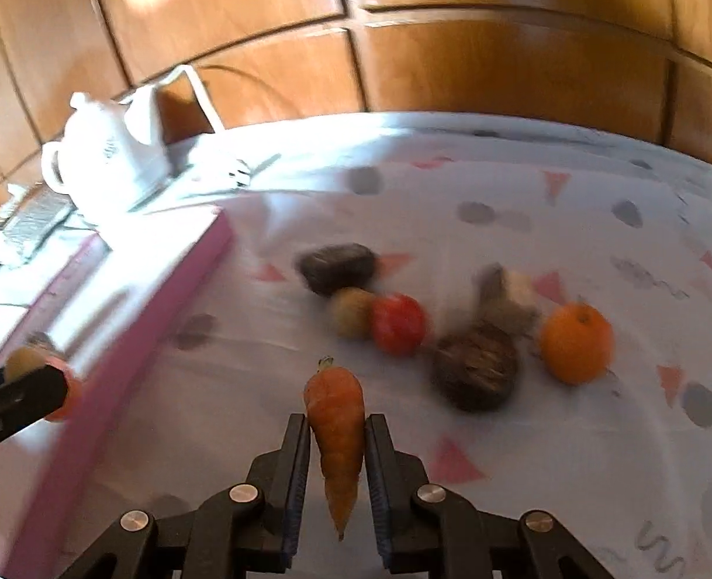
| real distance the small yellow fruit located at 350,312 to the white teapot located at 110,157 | 39.2 cm |
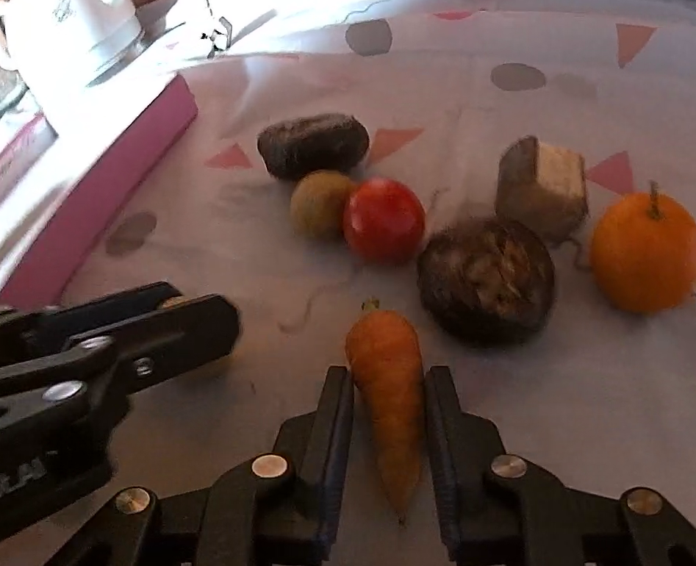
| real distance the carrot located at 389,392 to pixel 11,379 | 9.1 cm |
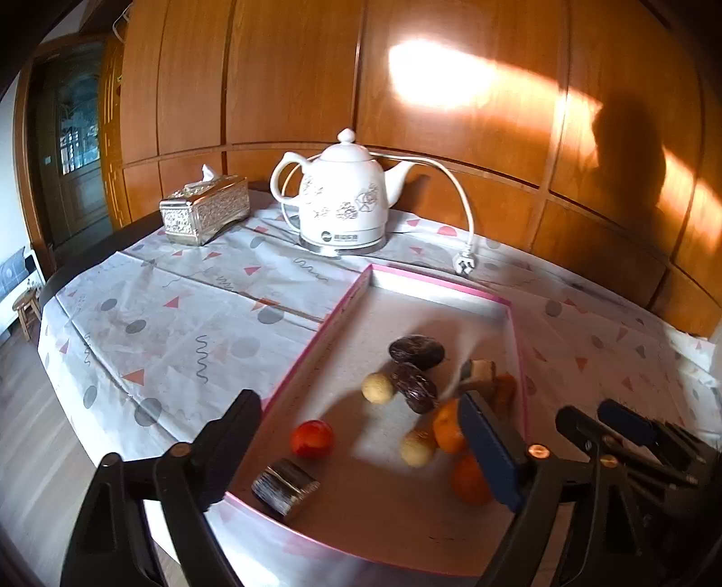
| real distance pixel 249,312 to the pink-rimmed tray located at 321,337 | 11.1 cm |
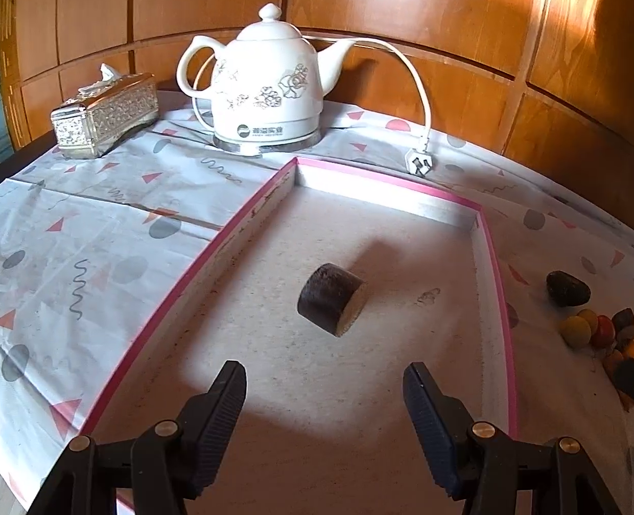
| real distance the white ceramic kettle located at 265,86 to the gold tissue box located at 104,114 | 26.6 cm |
